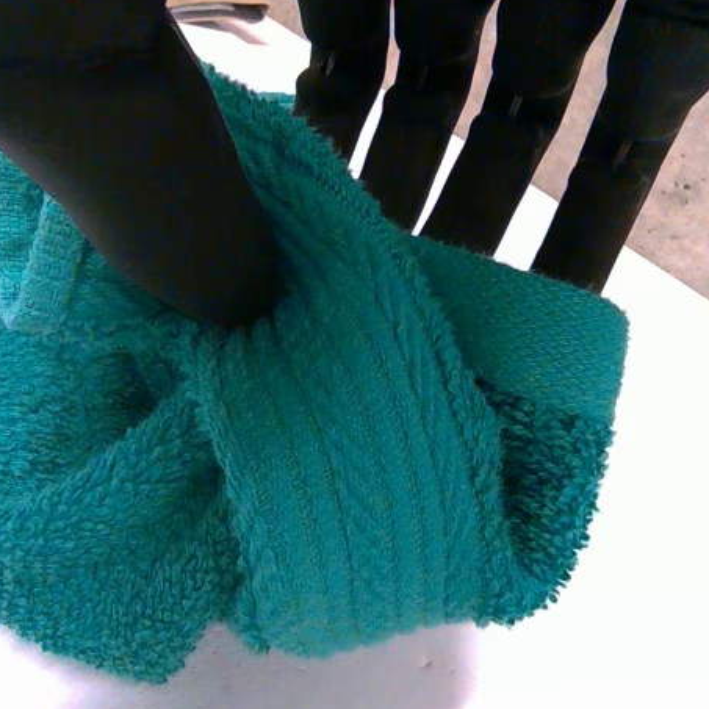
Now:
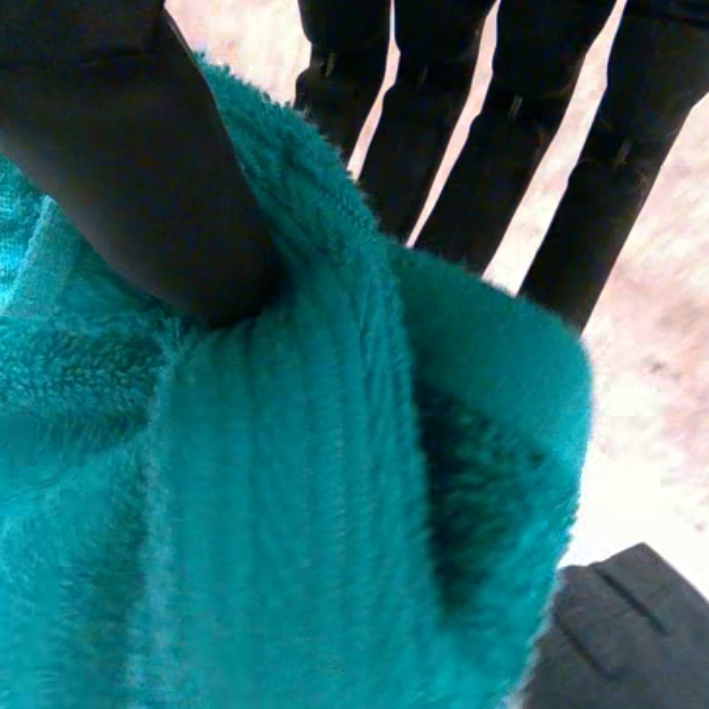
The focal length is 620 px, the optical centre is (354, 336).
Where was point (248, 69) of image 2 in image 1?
hidden
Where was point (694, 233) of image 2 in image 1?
out of view
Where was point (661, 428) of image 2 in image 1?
out of view
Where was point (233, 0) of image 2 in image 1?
out of view
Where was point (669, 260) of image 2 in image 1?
out of view
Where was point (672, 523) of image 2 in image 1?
out of view
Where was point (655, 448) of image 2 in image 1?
out of view
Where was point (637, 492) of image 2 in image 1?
out of view
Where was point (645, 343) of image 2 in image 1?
out of view
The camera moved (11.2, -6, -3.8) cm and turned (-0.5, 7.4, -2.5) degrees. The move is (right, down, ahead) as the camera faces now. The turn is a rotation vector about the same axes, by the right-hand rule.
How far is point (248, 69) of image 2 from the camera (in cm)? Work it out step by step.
Same point in image 1: hidden, so can't triangulate
Estimated depth ≈ 76.5 cm
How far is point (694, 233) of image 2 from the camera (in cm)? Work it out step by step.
Same point in image 1: out of view, so can't triangulate
Estimated depth ≈ 55.8 cm
